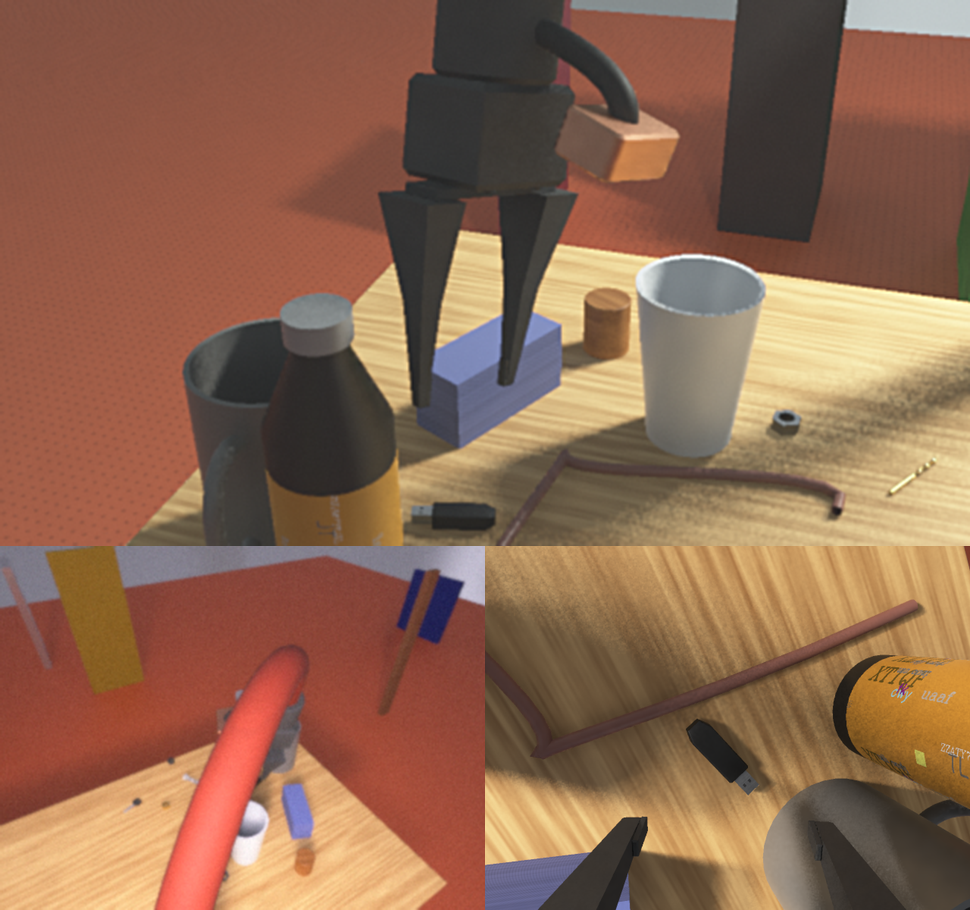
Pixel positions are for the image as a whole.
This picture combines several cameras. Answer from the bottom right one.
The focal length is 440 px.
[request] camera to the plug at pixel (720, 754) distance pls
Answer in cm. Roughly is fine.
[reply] Estimated at 22 cm.
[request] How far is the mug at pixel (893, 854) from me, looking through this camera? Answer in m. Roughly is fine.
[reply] It's 0.17 m away.
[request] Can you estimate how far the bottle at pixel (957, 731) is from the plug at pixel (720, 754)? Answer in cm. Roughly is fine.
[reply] Close to 11 cm.
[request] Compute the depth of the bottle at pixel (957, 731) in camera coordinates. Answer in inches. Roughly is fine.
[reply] 6 in, roughly.
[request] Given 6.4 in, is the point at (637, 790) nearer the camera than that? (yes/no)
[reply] no
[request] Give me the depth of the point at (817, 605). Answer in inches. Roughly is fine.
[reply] 9 in.
